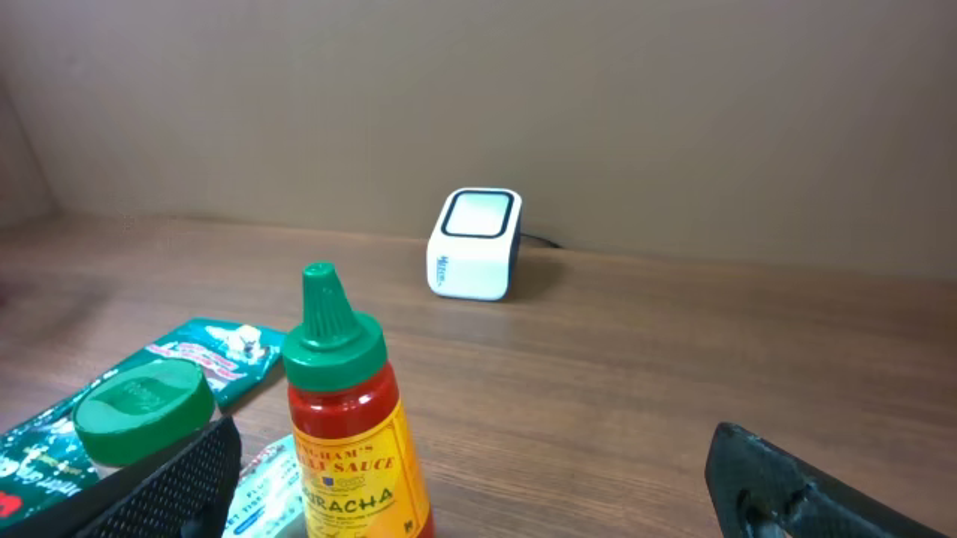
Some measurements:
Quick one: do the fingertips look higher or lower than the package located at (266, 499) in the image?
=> Higher.
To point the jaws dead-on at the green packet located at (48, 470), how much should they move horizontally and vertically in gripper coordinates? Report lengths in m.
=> Left by 0.279 m / down by 0.180 m.
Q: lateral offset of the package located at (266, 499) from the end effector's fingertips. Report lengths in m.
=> Left by 0.113 m.
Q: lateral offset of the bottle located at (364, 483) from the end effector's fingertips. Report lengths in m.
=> Left by 0.045 m.
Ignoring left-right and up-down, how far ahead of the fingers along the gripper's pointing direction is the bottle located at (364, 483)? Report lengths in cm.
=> Approximately 7.1 cm.
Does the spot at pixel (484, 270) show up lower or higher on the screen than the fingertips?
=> Higher.
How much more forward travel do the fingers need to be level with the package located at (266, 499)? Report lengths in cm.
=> Approximately 11.2 cm.
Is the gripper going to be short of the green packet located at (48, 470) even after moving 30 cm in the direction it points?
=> No.
